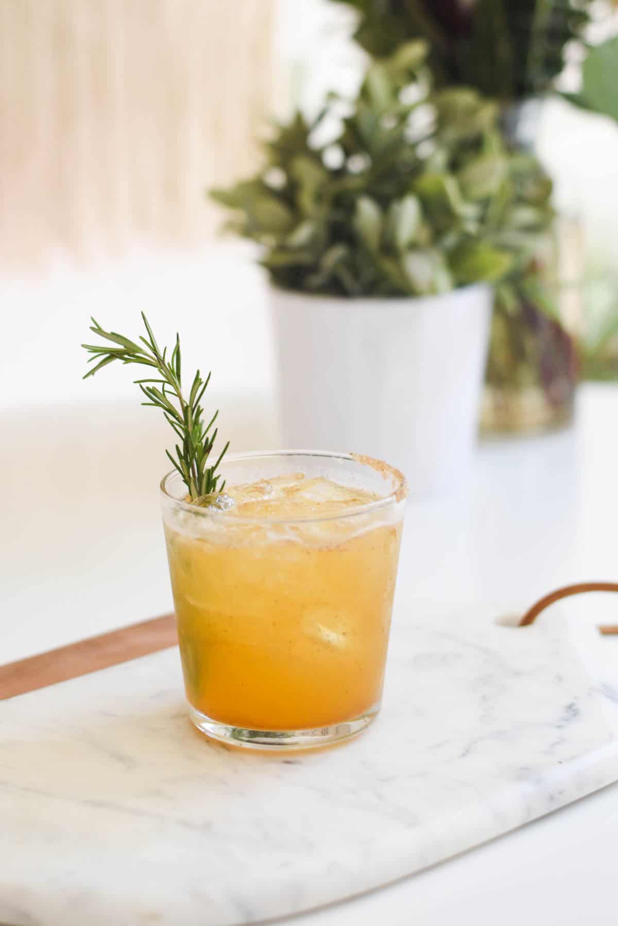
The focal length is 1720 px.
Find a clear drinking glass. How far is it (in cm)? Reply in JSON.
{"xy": [286, 596], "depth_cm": 63.3}
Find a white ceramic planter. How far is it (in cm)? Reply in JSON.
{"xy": [385, 378], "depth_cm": 95.0}
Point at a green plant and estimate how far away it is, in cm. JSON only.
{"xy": [395, 192], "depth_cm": 94.2}
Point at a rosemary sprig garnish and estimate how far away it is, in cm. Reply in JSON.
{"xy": [169, 403], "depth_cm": 65.9}
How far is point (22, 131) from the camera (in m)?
1.299
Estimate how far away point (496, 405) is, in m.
1.082
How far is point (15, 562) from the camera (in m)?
0.878
